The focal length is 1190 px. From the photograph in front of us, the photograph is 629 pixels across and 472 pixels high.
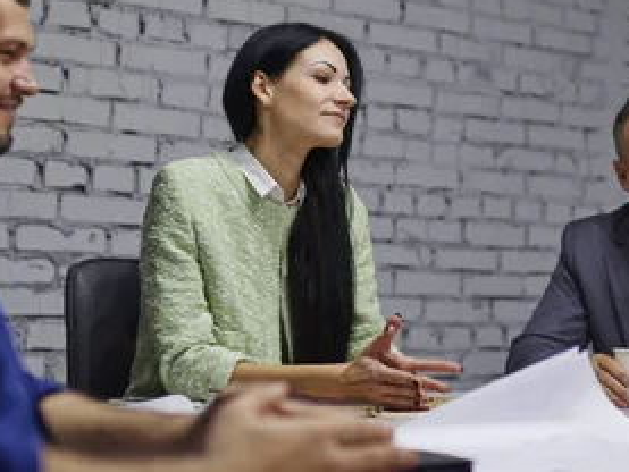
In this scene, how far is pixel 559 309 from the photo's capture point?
8.57 ft

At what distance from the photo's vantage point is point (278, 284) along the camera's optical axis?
2.54 meters

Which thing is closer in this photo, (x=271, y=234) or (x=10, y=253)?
(x=271, y=234)

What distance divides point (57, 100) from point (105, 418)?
2.47 metres

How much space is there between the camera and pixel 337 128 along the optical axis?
8.56ft

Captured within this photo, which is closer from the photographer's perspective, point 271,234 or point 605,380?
point 605,380

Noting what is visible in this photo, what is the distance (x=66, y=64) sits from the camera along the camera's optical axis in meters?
3.53

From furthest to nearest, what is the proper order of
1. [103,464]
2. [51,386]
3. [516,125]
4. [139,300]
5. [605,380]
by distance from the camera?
[516,125] → [139,300] → [605,380] → [51,386] → [103,464]

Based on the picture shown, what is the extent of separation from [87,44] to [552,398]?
8.11 feet

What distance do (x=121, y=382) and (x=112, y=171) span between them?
1294 mm

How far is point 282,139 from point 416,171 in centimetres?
159

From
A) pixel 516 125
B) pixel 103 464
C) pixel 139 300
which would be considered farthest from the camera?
pixel 516 125

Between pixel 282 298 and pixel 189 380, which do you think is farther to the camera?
pixel 282 298

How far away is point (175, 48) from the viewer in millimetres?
3704

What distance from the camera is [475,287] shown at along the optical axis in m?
4.26

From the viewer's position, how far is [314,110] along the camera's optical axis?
2589mm

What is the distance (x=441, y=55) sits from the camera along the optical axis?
4.23 m

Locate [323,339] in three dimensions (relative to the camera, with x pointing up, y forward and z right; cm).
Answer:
(-22, 256, 2)

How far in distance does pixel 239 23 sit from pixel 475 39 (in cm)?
96

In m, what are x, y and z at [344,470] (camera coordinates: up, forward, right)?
(-0.18, 0.90, 0.02)

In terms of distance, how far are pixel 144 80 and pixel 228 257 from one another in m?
1.37

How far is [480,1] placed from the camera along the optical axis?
433 cm

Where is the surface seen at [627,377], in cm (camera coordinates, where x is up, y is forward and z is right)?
(-23, 188, 50)
